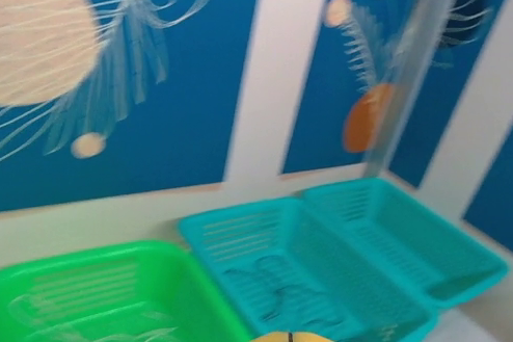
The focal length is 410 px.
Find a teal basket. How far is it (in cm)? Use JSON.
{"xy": [426, 254], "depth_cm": 87.3}
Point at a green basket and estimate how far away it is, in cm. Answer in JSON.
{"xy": [73, 333], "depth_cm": 53.0}
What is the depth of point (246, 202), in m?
0.788
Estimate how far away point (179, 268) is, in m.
0.578
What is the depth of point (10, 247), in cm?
55.3
